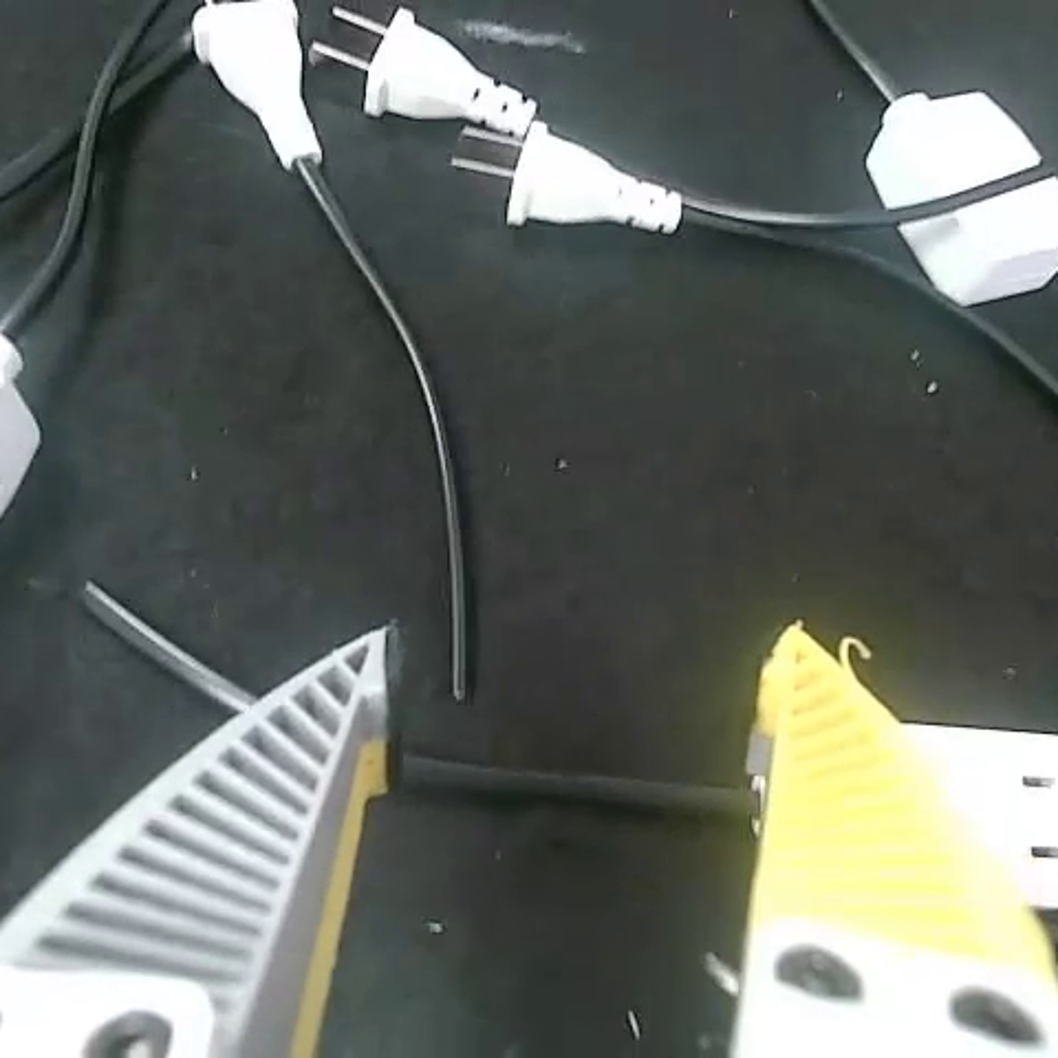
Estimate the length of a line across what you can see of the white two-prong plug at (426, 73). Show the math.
Real span ≈ 1.9 cm
Endpoints: (398, 114), (448, 44)
Span in the image = √((448 − 398)² + (114 − 44)²) = 86 px
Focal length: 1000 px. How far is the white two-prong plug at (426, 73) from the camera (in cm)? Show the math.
Distance = focal length × real span / span in the image = 1000 × 1.9 / 86 = 22.1 cm
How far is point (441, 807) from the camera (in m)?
0.178
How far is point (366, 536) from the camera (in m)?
0.195
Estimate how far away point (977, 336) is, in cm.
23.6
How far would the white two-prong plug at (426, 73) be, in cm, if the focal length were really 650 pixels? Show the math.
Distance = focal length × real span / span in the image = 650 × 1.9 / 86 = 14.4 cm
